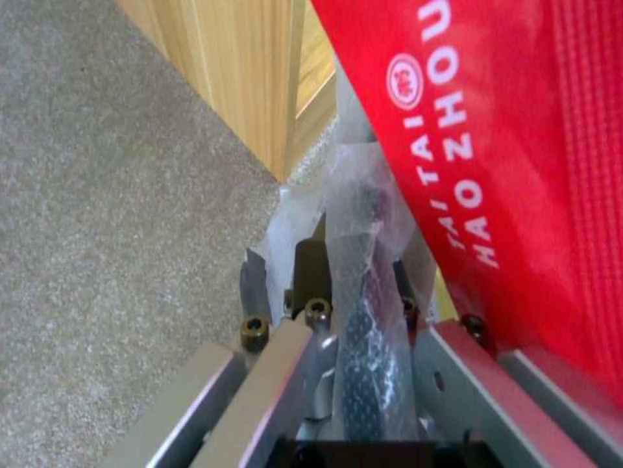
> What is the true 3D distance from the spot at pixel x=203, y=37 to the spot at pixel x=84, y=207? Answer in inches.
about 7.7 in
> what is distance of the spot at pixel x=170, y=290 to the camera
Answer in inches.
about 13.4 in
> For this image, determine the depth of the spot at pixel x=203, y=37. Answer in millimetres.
about 325 mm
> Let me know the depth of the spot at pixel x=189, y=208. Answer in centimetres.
about 36.7 cm
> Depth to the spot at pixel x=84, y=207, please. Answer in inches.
about 13.9 in
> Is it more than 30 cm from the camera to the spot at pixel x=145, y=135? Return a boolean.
true
